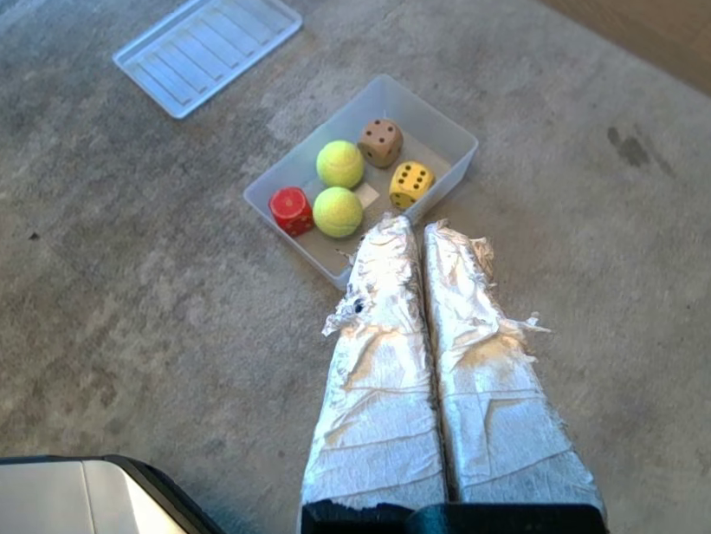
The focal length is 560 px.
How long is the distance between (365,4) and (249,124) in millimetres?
300

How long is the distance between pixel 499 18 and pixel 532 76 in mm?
131

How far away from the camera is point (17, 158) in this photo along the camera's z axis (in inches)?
34.29

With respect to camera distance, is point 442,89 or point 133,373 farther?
point 442,89

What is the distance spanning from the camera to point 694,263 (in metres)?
0.72

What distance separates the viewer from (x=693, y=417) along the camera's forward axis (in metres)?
0.65

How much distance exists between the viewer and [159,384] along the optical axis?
713 mm

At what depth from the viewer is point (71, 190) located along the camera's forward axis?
83.9 cm

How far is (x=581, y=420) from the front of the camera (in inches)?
25.66

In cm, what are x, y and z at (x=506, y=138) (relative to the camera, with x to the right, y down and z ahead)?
(22.2, -18.9, 81.6)

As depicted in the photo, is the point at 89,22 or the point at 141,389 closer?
the point at 141,389

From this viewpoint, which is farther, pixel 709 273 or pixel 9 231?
pixel 9 231

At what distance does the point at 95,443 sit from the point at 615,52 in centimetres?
93.9

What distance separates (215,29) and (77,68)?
0.24 meters

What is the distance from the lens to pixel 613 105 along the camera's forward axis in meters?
0.83

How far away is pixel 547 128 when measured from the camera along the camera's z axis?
0.82 m

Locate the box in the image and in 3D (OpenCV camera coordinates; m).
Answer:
(451, 134), at (0.131, -0.181, 0.763)

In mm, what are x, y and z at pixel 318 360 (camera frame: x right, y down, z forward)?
(-48, 119, 707)
